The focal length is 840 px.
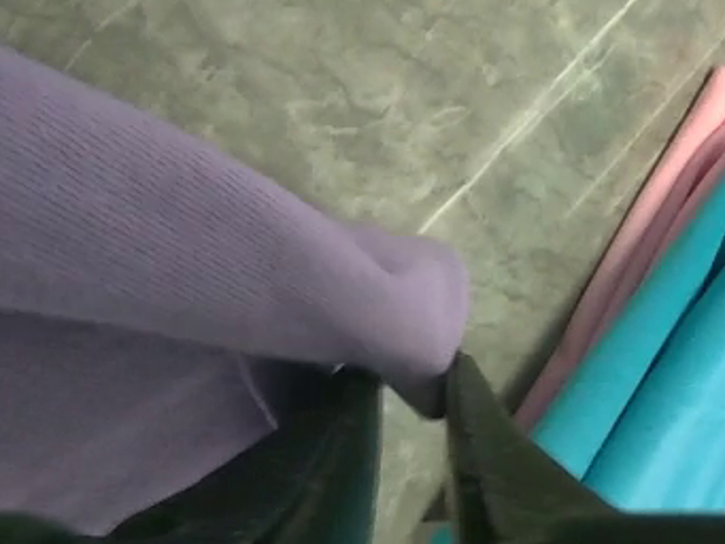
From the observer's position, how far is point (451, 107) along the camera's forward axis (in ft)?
0.517

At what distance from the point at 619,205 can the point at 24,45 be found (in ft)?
0.590

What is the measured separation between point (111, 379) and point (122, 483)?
0.063ft

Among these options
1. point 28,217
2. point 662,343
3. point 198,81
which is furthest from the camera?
point 662,343

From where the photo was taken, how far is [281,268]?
0.380ft

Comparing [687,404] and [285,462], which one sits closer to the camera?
[285,462]

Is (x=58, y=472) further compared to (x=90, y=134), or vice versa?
(x=58, y=472)

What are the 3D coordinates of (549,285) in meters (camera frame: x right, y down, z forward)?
(0.051, 0.004, 0.223)

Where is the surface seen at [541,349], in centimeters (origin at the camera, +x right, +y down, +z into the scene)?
(5.1, 2.2, 23.6)

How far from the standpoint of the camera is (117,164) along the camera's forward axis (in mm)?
95

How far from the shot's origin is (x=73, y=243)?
9.5cm

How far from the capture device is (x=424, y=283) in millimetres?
145

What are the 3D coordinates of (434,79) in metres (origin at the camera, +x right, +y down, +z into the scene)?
(0.013, -0.035, 0.150)

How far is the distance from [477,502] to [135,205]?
5.0 cm

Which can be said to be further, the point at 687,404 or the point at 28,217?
the point at 687,404

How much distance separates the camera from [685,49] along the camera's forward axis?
22.5cm

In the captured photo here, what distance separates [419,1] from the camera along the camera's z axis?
0.138 m

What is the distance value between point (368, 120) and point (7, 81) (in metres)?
0.066

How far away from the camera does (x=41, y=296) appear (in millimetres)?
98

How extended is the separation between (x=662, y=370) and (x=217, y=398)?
0.445 feet

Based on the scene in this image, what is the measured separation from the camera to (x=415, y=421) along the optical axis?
0.200 metres

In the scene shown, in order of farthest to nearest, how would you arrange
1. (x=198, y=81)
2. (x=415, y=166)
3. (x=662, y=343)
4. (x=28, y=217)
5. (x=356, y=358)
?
(x=662, y=343) → (x=415, y=166) → (x=356, y=358) → (x=198, y=81) → (x=28, y=217)
